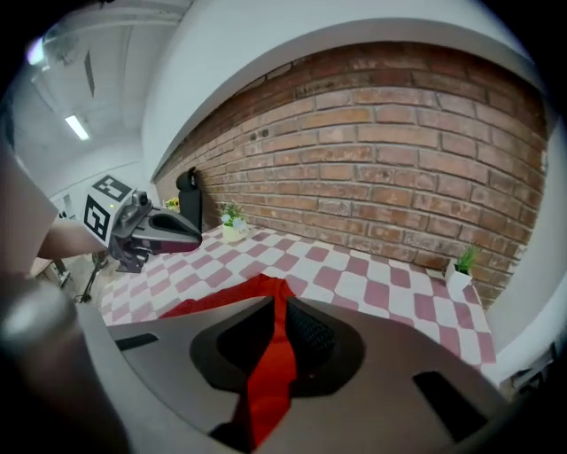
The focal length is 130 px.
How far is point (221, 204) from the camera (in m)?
0.879
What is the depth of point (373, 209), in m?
0.365
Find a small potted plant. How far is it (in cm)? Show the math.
Location: (236, 234)
Endpoints: (232, 202), (236, 240)
Size in pixels = sqrt((236 - 232)**2 + (240 - 202)**2) = 38 px
Real size ~ 17.5 cm
Distance from the camera = focal length * real size / size in pixels = 130 * 17.5 / 38 = 59.9 cm
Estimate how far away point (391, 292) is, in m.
0.268
